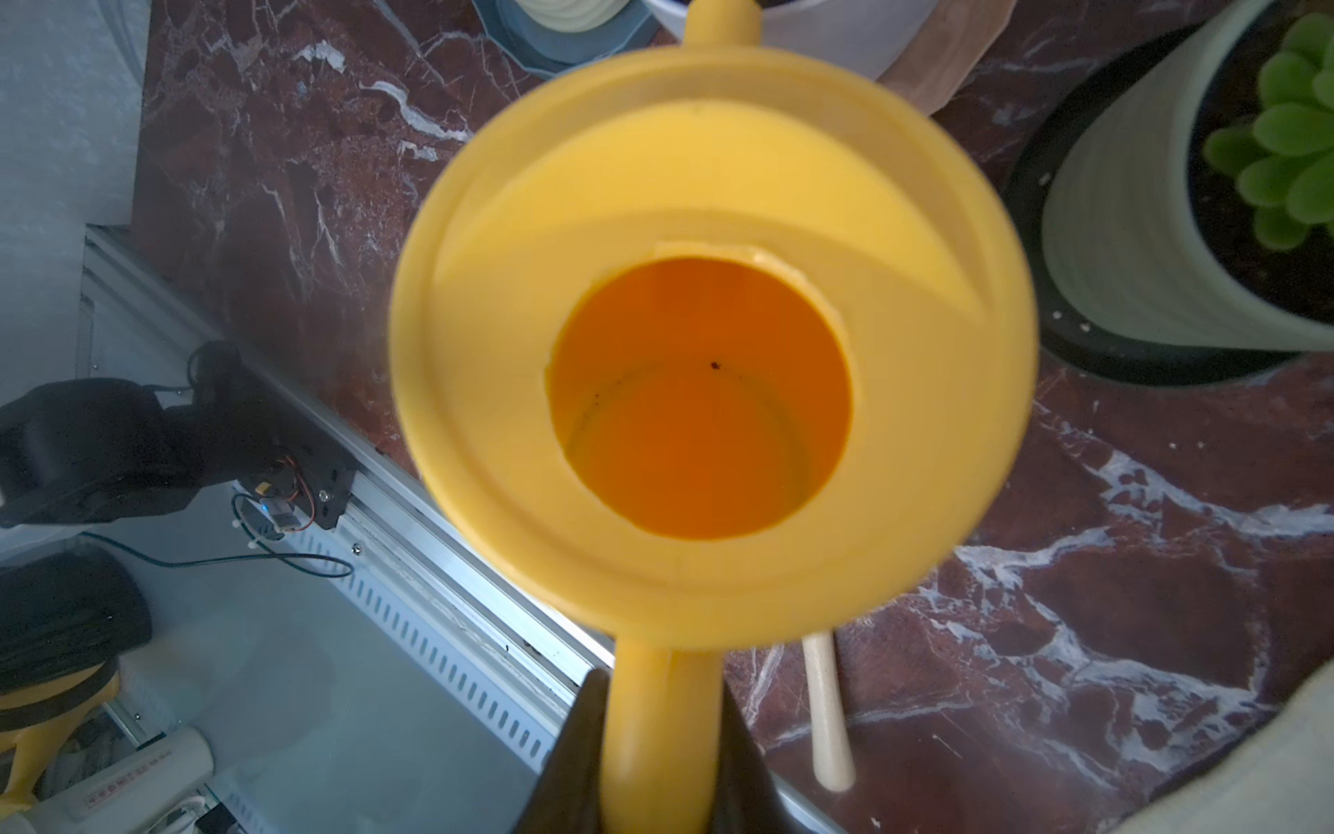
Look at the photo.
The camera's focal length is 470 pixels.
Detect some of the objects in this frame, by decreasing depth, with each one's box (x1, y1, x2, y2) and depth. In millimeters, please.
- white cylindrical bottle: [0, 728, 213, 834], 481 mm
- blue saucer: [473, 0, 659, 79], 281 mm
- wooden handle: [802, 632, 855, 792], 256 mm
- black plant saucer: [1002, 26, 1298, 386], 211 mm
- white plant pot: [1042, 0, 1334, 351], 151 mm

